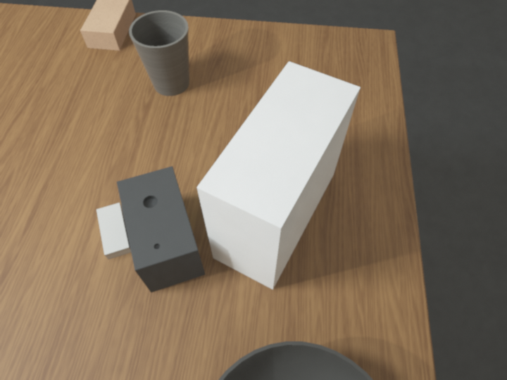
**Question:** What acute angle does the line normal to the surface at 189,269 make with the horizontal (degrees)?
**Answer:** 0°.

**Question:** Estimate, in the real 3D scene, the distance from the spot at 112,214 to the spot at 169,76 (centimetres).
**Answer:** 19.9 centimeters.

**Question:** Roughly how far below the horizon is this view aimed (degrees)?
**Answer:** 58°.

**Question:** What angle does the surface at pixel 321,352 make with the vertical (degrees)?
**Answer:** 15°.

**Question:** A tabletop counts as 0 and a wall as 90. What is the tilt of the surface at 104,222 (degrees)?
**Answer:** 0°.

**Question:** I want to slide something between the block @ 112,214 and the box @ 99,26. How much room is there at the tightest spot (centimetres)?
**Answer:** 28.0 centimeters.

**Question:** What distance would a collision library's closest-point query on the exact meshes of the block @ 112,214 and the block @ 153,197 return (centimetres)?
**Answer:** 1.0 centimeters.

